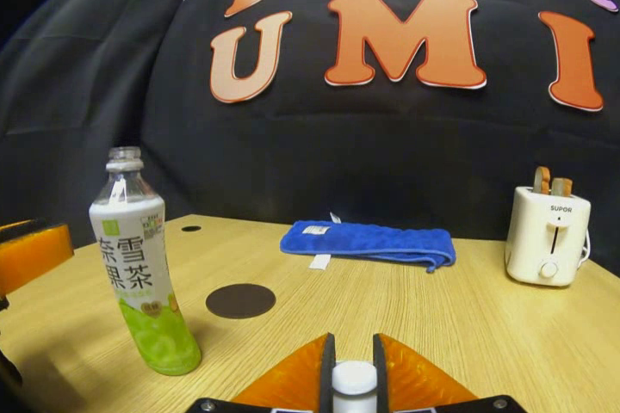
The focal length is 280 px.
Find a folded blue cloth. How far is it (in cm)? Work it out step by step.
Location: (368, 243)
Endpoints: (282, 237), (455, 252)
Apparent span = √((455 − 282)² + (252 − 237)²) = 174 px
Actual span ≈ 34.4 cm
Depth = focal length × actual span / apparent span = 280 × 34.4 / 174 = 55.4 cm
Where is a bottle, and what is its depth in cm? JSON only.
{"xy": [142, 280], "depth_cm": 13.5}
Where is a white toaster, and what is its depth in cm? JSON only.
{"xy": [548, 236], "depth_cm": 32.6}
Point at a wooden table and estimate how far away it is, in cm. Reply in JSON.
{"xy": [486, 331], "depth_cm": 25.2}
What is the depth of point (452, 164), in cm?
55.3
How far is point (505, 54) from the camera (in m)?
0.432
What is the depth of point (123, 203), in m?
0.120
